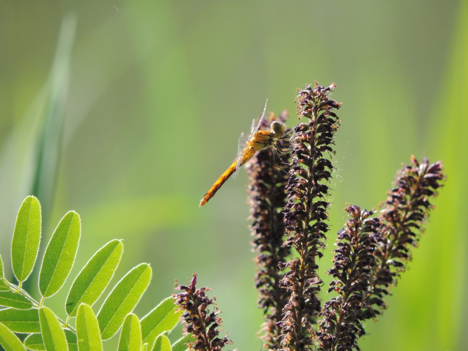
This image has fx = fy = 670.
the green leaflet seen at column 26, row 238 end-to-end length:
2.6 cm.
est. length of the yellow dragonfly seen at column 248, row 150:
4.3 cm.
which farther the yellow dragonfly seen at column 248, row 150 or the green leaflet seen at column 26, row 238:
The yellow dragonfly.
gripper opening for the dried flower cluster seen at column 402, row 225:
1.3 cm.
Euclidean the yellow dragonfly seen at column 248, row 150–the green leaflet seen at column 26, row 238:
8.8 cm.
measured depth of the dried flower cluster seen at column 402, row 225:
20.6 cm.
